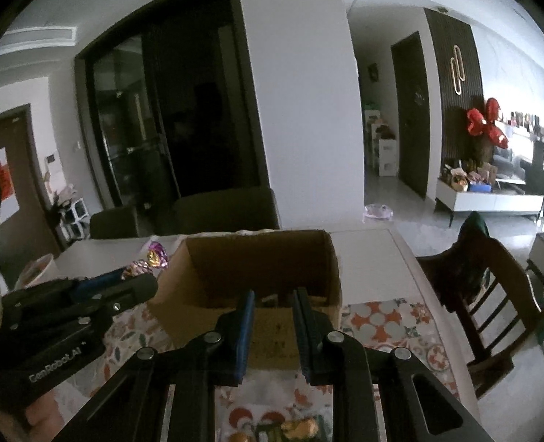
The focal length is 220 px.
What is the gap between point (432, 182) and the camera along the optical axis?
2.047 m

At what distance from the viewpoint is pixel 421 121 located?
6.864ft

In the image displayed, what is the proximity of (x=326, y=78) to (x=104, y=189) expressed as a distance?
1961 mm

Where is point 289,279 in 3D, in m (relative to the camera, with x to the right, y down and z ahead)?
(0.030, 0.098, 0.363)

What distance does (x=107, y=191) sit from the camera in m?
1.636

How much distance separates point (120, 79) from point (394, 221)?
2.783 metres

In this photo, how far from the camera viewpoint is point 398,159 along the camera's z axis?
2.943m

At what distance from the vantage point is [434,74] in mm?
1453

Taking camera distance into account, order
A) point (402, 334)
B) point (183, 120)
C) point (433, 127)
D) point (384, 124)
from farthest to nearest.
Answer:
point (384, 124), point (433, 127), point (183, 120), point (402, 334)

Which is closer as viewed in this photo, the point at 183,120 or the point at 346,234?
the point at 346,234

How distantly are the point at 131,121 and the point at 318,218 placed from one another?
1.614m

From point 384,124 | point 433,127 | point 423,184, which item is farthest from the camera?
point 384,124

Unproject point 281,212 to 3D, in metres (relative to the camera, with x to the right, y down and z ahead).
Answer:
(0.060, -0.058, 1.480)

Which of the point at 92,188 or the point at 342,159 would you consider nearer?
the point at 342,159

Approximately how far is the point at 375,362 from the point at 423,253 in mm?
1865

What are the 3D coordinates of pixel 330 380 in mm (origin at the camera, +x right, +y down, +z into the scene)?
(20, 53, 60)

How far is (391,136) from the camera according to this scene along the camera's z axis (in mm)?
2991

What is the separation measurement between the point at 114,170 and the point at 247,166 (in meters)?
1.221

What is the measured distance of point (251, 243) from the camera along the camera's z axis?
339 millimetres

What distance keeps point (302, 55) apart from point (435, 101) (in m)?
1.673

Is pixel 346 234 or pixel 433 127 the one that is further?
pixel 433 127

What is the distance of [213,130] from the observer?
1.428m

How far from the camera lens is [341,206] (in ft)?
4.636
